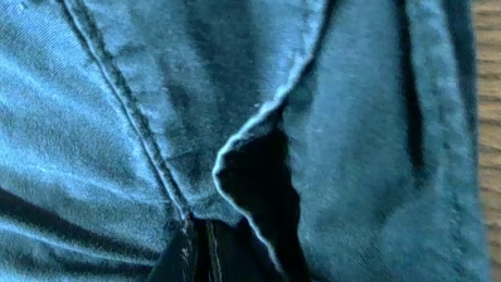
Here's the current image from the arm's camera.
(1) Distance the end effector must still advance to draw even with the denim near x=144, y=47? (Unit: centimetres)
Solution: 1.0 centimetres in the pointing direction.
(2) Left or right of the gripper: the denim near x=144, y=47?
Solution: Easy: left.
